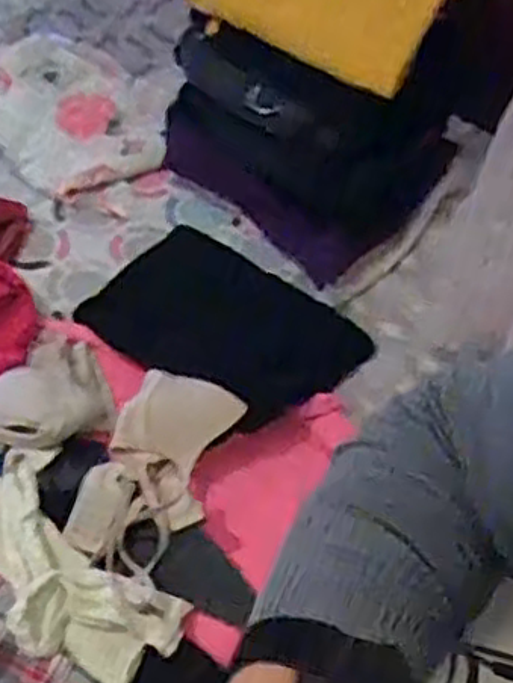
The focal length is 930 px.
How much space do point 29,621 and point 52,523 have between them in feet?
0.356

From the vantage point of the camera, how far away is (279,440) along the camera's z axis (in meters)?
1.021

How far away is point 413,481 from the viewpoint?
36.0 cm

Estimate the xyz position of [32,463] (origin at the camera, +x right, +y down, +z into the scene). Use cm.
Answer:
(-24.1, 13.2, 98.6)

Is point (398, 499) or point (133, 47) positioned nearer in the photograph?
point (398, 499)

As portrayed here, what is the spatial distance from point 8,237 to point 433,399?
3.182 ft

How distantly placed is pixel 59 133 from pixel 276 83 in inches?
14.32

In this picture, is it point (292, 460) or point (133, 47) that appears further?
point (133, 47)

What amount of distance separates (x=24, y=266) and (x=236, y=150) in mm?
318

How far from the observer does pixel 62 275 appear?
123.2 centimetres

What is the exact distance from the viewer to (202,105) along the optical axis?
49.38 inches

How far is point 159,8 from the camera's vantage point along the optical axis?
1.622 metres

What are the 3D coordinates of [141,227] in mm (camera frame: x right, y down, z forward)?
(-159, -154, 1299)

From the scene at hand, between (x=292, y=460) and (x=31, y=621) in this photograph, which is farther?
(x=292, y=460)

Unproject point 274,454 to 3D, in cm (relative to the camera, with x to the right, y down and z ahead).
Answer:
(2.0, 12.5, 101.4)

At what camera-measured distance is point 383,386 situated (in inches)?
43.64

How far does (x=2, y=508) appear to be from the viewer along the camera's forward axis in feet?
3.154

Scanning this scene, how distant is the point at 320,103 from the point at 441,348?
32.2 centimetres

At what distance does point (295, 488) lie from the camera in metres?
1.012

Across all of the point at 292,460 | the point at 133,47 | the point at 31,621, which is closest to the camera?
the point at 31,621

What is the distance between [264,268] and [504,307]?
305mm

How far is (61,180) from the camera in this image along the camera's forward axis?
4.349 ft

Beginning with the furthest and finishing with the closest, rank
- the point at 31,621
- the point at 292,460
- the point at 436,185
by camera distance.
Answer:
1. the point at 436,185
2. the point at 292,460
3. the point at 31,621
